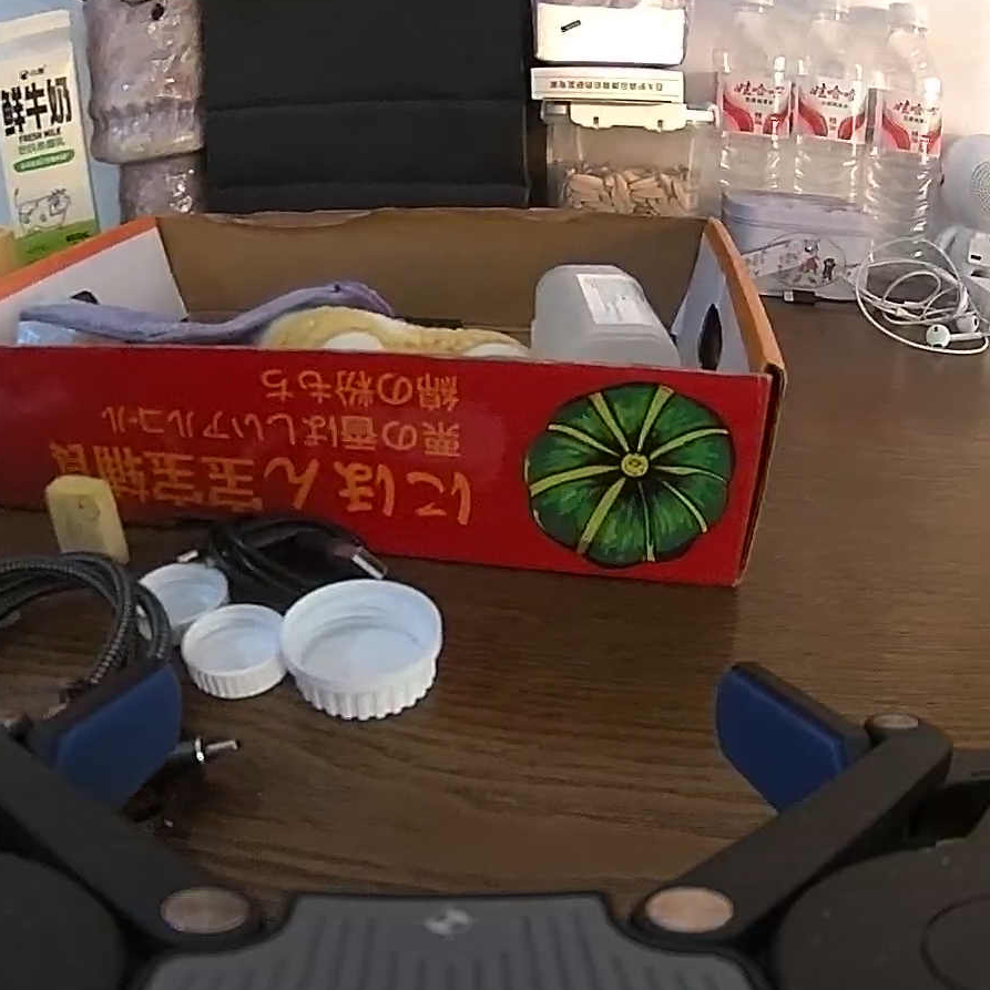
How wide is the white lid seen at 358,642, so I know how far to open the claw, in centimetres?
4.1 centimetres

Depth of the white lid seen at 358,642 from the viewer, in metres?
0.207 metres

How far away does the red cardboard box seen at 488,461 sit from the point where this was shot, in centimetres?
23.8 centimetres

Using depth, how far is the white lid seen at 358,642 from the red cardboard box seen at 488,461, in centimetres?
6.6 centimetres

